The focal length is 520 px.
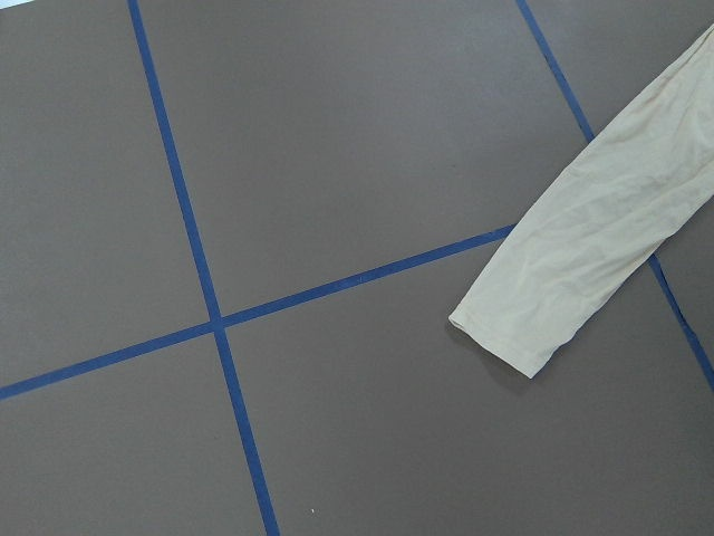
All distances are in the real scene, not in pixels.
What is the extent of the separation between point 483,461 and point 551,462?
2.27 inches

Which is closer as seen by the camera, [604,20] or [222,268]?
[222,268]

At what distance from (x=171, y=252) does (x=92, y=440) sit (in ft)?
0.56

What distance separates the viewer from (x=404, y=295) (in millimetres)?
473

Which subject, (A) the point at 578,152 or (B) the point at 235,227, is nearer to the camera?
(B) the point at 235,227

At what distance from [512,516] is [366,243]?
263mm

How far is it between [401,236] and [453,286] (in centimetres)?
6.8

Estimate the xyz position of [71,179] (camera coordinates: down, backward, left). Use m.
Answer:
(-0.088, -0.494, 0.272)

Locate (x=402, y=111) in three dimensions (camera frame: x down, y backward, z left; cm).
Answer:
(-16.2, -52.5, -4.5)

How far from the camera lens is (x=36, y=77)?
523 millimetres

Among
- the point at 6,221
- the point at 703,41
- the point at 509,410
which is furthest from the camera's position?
the point at 703,41

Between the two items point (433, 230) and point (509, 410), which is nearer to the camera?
point (509, 410)

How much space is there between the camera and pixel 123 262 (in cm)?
47.4

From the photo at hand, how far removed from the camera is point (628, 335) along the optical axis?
1.536 ft

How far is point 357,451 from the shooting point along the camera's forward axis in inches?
17.13

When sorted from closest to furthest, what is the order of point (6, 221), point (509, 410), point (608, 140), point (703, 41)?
point (509, 410)
point (6, 221)
point (608, 140)
point (703, 41)

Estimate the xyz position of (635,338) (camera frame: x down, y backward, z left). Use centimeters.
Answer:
(6.1, -46.8, -25.0)

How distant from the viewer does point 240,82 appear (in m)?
0.53

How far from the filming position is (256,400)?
44.4 centimetres

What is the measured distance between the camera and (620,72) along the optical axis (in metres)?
0.55

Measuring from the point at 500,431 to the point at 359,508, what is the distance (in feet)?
0.44

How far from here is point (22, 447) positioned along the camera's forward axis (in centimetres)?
42.8

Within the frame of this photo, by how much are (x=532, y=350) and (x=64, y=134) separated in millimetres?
487
